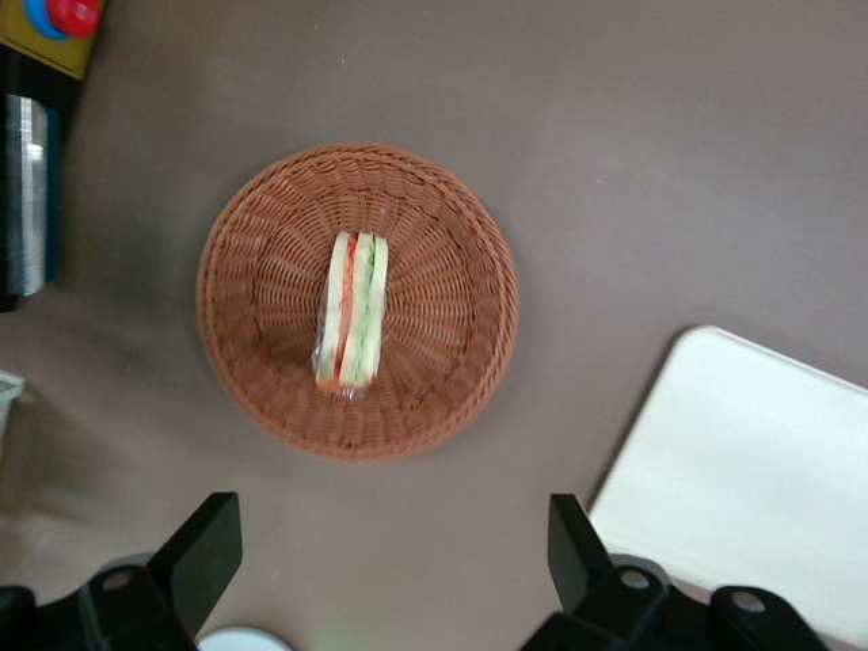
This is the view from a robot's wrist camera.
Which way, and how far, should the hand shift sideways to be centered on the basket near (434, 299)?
right: 1.1 cm
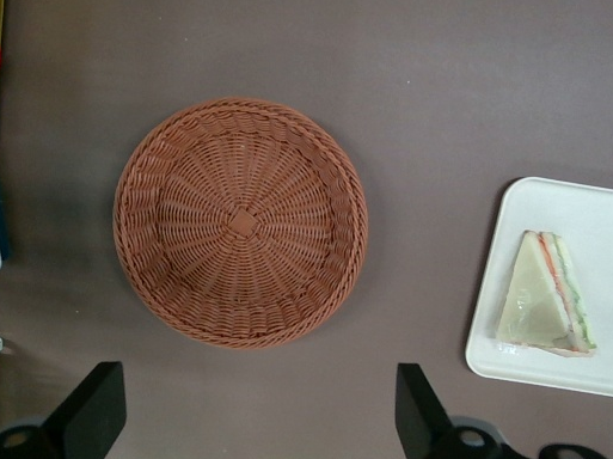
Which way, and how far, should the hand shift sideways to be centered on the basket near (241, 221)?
left: 5.5 cm
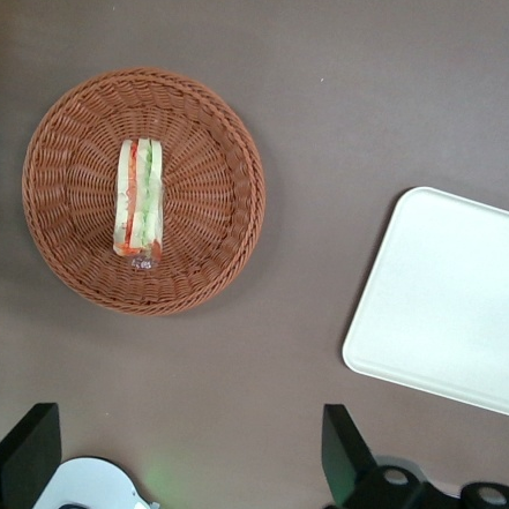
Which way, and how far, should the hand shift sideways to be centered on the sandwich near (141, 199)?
left: 8.2 cm
